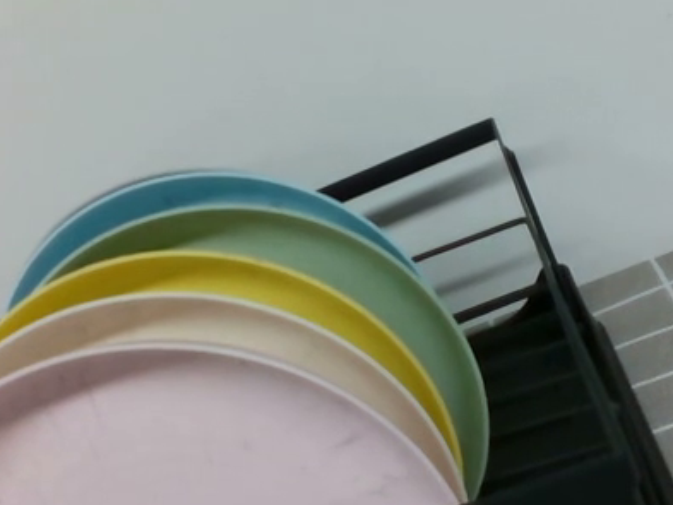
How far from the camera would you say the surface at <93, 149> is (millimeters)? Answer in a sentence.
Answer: From the lens, the surface at <93, 149> is about 548mm away.
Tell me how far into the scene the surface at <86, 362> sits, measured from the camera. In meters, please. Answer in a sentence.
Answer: Seen from the camera, the surface at <86, 362> lies at a depth of 0.296m.
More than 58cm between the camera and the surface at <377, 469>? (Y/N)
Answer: N
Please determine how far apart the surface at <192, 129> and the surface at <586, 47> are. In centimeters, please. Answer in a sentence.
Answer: From the surface at <192, 129> to the surface at <586, 47> it is 20.3cm.
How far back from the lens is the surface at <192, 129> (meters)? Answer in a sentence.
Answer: Along the camera's viewing axis, the surface at <192, 129> is 0.541m out.
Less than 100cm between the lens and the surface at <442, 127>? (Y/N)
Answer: Y
